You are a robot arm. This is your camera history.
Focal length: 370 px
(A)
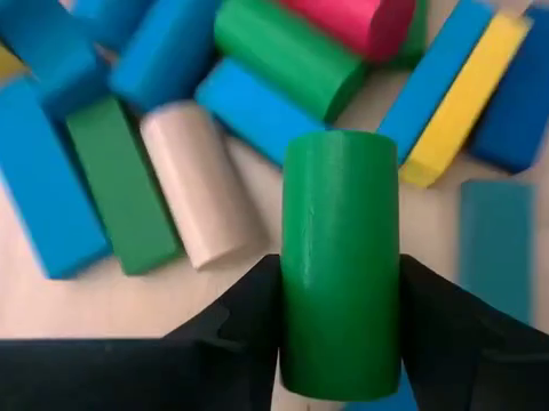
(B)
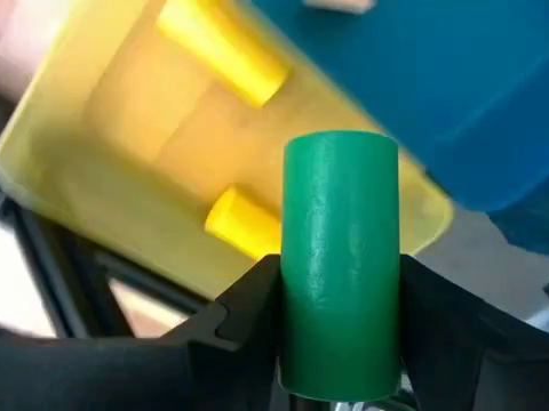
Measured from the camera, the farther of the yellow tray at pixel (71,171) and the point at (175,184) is the point at (175,184).
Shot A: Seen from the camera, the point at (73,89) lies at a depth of 0.154 meters.
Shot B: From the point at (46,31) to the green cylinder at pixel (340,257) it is 0.202 meters.
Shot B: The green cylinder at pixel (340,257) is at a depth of 0.082 meters.
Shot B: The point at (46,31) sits 0.196 meters from the camera.
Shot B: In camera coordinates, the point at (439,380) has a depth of 0.071 meters.
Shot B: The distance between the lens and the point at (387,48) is 0.201 meters.
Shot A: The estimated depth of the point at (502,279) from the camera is 0.135 meters.
